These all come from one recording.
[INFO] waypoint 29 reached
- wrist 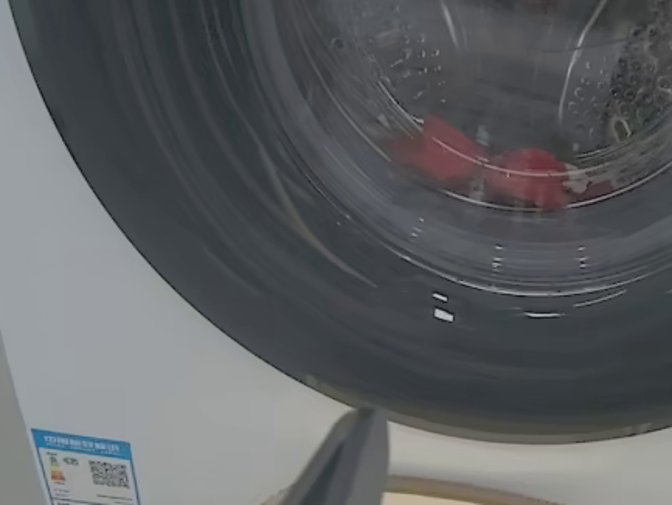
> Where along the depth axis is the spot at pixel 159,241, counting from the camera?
about 39.7 centimetres
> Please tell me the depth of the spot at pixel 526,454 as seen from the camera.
about 47.1 centimetres
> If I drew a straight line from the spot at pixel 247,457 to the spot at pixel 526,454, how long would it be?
about 17.8 centimetres
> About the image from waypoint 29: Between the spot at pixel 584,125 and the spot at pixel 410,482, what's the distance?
about 25.0 centimetres
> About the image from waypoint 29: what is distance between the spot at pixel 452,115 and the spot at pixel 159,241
about 17.2 centimetres
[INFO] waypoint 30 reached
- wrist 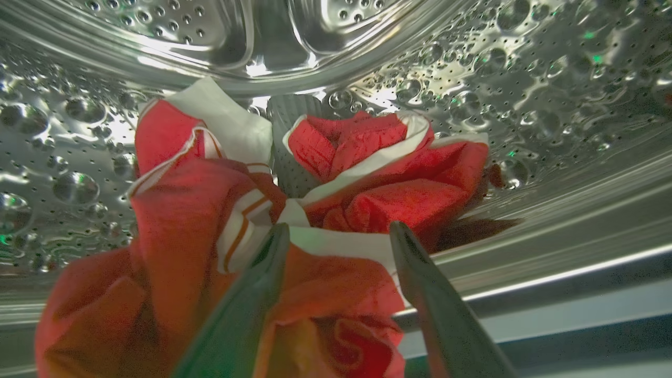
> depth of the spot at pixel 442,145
about 21.3 centimetres
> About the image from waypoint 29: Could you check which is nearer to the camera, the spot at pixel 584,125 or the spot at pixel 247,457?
the spot at pixel 584,125
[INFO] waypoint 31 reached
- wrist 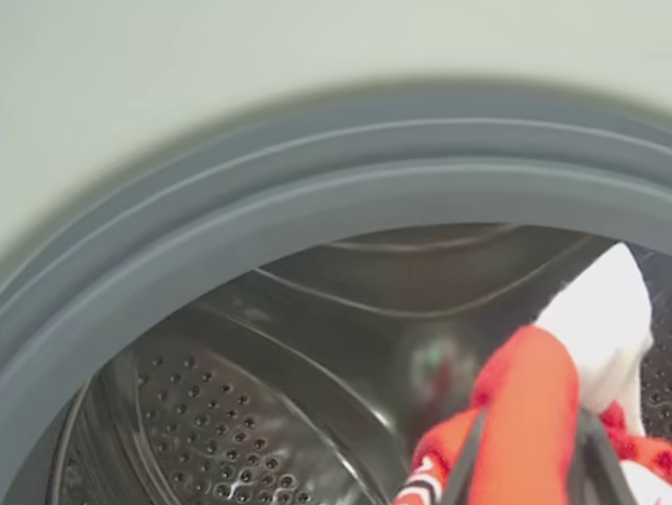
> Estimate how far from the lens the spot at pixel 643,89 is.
about 15.4 centimetres
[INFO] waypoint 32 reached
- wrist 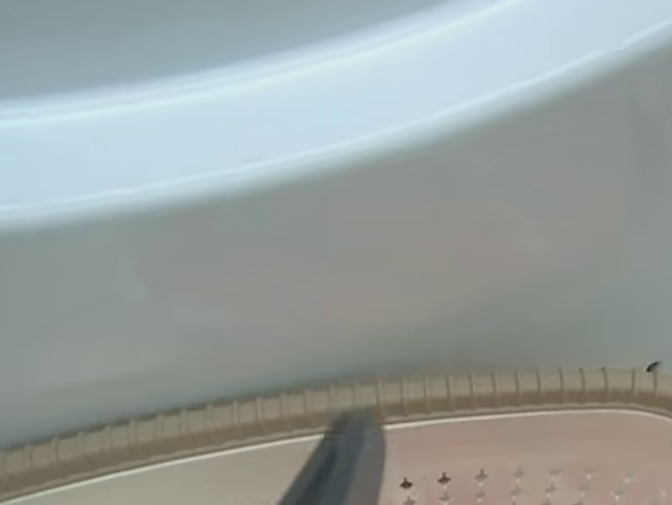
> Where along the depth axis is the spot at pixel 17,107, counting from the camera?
about 12.5 centimetres
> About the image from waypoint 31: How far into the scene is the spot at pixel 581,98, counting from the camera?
about 15.5 centimetres
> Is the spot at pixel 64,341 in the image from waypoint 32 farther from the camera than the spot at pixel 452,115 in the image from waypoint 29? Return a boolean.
false
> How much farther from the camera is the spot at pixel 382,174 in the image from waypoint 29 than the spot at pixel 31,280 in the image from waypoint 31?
26.8 centimetres
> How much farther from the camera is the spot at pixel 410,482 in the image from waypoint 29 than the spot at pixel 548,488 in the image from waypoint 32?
29.6 centimetres
